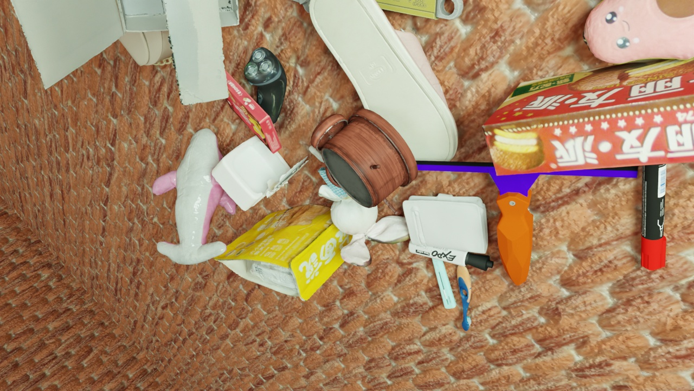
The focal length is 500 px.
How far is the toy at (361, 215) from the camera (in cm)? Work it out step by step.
Opposite edges: (320, 186), (408, 238)
Real size ≈ 15.9 cm
Size in pixels = √((408 - 320)² + (238 - 186)²) = 102 px
Depth = focal length × real size / size in pixels = 500 × 15.9 / 102 = 77.9 cm
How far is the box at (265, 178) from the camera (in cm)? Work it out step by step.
Opposite edges: (242, 210), (305, 157)
Real size ≈ 13.8 cm
Size in pixels = √((305 - 242)² + (210 - 157)²) = 82 px
Depth = focal length × real size / size in pixels = 500 × 13.8 / 82 = 84.1 cm
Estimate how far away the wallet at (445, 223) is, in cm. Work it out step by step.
Opposite edges: (404, 215), (487, 222)
Real size ≈ 11.8 cm
Size in pixels = √((487 - 404)² + (222 - 215)²) = 83 px
Depth = focal length × real size / size in pixels = 500 × 11.8 / 83 = 71.1 cm
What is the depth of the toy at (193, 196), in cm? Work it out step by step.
Opposite edges: (195, 133), (204, 261)
Real size ≈ 24.8 cm
Size in pixels = √((204 - 195)² + (261 - 133)²) = 128 px
Depth = focal length × real size / size in pixels = 500 × 24.8 / 128 = 96.9 cm
